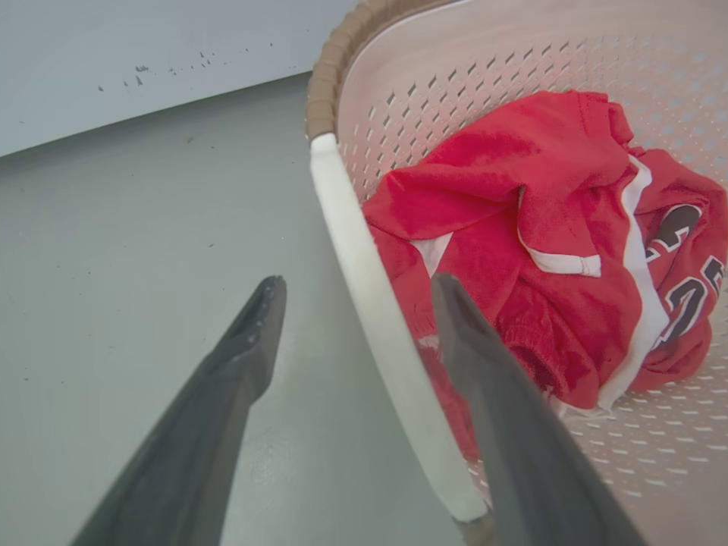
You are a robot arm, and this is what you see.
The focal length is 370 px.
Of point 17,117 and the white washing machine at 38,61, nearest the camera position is the white washing machine at 38,61.
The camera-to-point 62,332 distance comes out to 10 in.
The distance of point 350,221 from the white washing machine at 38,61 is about 9 in.
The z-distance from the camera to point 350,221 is 5 in.
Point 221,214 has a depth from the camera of 11 in.
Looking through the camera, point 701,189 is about 10 in away.
